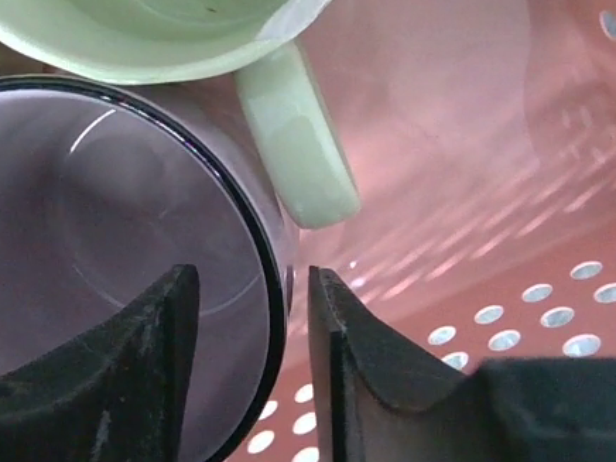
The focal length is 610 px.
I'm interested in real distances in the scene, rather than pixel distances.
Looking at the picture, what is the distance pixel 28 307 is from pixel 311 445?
86mm

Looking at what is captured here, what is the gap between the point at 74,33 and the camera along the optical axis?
4.39 inches

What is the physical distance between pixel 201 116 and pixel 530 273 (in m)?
0.12

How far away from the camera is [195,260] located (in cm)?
19.7

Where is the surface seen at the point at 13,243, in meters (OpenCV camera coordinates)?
(-0.081, 0.003, 0.164)

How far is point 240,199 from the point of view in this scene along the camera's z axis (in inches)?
4.21

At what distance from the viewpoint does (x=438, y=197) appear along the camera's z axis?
194mm

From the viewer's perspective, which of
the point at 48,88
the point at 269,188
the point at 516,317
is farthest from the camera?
the point at 516,317

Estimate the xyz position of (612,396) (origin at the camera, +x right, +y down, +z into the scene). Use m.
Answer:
(0.017, 0.009, 0.035)

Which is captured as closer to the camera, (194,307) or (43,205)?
(194,307)

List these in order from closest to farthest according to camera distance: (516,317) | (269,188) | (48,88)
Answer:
(48,88), (269,188), (516,317)

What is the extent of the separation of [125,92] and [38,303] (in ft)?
0.30

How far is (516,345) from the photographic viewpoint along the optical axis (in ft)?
0.54

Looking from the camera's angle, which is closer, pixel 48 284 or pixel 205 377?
pixel 205 377

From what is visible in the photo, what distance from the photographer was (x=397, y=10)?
179 millimetres

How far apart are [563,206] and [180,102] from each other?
0.426 feet

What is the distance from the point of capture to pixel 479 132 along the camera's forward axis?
188 mm

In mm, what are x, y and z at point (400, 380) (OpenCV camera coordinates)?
(11, 19, 79)

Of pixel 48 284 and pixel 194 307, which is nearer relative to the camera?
pixel 194 307

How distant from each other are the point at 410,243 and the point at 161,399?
0.388 ft

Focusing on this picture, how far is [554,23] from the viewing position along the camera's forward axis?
0.18 m

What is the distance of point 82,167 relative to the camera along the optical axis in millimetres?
187

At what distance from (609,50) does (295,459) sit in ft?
0.45
